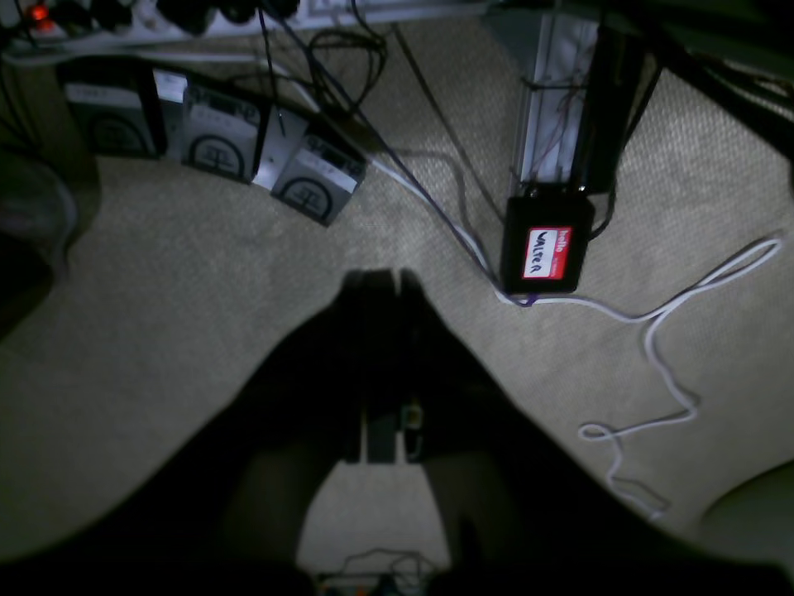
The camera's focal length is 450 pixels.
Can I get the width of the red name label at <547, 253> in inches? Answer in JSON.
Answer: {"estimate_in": 2.3}
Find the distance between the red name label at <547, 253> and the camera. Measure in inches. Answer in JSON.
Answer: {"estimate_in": 23.1}
